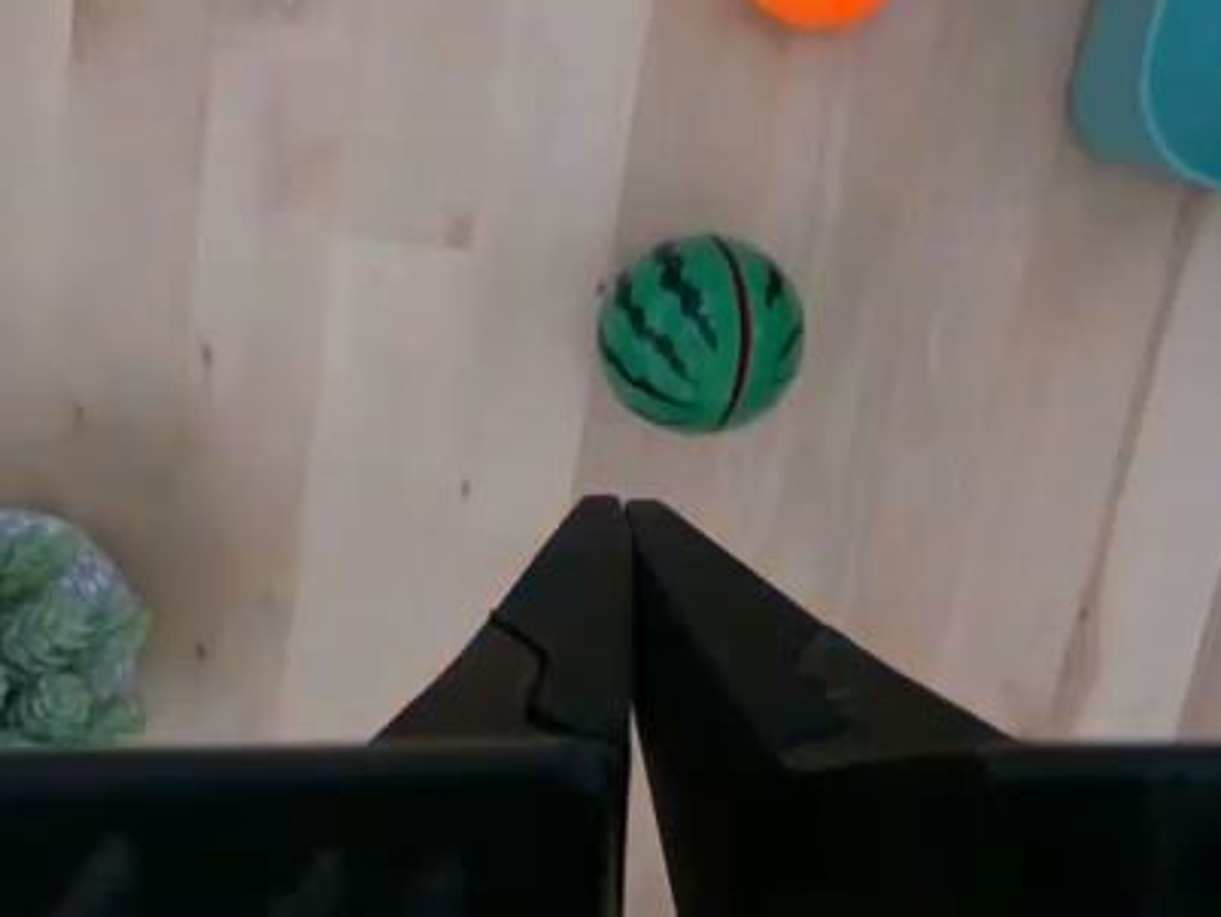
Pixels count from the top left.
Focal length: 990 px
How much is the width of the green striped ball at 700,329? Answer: 5.9cm
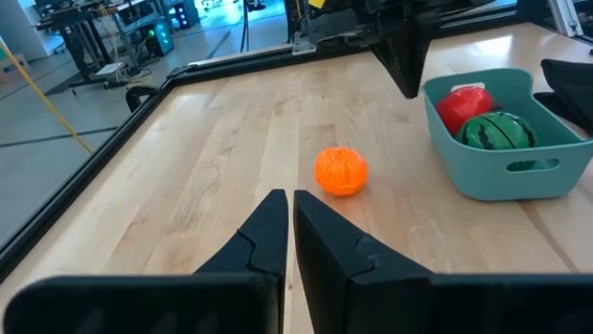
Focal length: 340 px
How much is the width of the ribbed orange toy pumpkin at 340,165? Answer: 5.0cm
